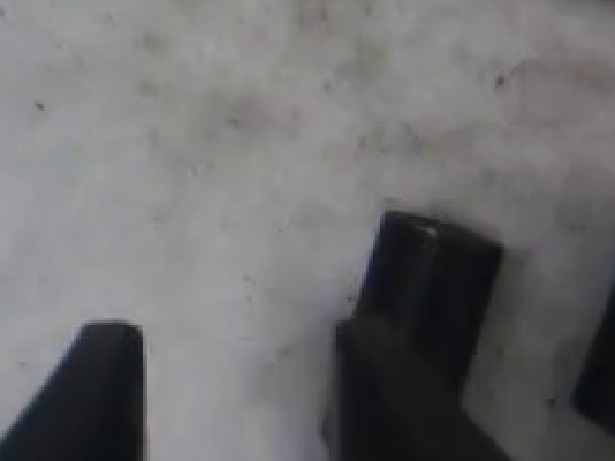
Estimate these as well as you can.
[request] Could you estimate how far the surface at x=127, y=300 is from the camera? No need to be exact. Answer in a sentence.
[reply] The surface at x=127, y=300 sits about 0.18 m away.
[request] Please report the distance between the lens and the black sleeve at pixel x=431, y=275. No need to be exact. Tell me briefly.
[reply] Roughly 0.16 m.
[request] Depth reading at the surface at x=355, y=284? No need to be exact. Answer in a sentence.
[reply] That's 0.17 m.
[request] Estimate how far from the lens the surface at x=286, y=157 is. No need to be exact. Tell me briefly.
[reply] Roughly 0.17 m.
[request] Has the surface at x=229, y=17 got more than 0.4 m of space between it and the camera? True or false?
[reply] false
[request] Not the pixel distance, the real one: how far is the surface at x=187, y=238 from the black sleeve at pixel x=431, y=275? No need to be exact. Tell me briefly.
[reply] roughly 0.04 m
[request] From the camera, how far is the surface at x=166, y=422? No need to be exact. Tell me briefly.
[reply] About 0.18 m from the camera.
